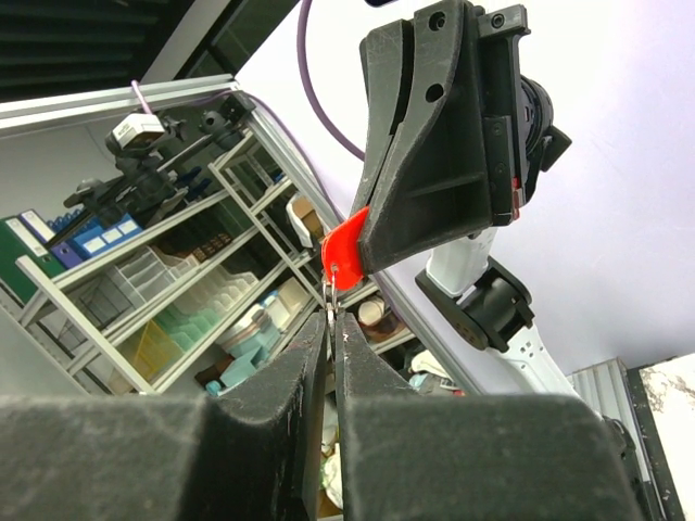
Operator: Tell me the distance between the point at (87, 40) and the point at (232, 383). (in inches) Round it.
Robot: around 83in
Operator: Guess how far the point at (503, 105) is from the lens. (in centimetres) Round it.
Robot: around 20cm
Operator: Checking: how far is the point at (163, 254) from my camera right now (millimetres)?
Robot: around 2390mm
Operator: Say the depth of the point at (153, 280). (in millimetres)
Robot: around 2202mm
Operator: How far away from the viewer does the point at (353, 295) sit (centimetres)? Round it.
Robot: around 268cm
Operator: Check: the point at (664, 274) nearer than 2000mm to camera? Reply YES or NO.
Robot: YES
